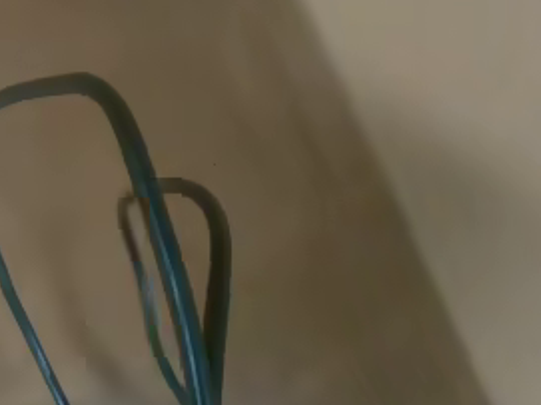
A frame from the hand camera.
1. Report the depth value at the spot at (322, 380). [metres]
0.284m.
2. what depth is the spot at (454, 68) at
[metres]
0.283m.
3. Using depth, how far is the spot at (264, 380) from the spot at (322, 380) in metres?
0.031m.
4. Depth reading at the spot at (458, 76) in metres?
0.283m.
5. Find the distance between the spot at (264, 380) and the camera. [metres]
0.267m.
6. Camera-to-spot at (438, 20) range in metres?
0.279m.
